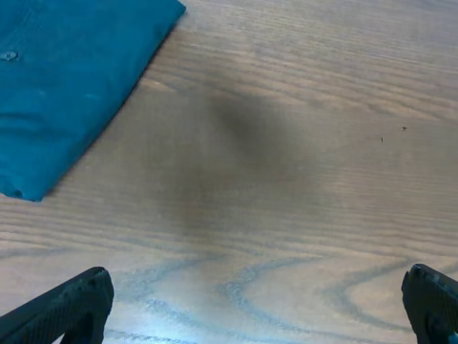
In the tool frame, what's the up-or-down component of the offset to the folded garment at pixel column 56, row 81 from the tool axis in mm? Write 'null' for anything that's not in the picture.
20 up
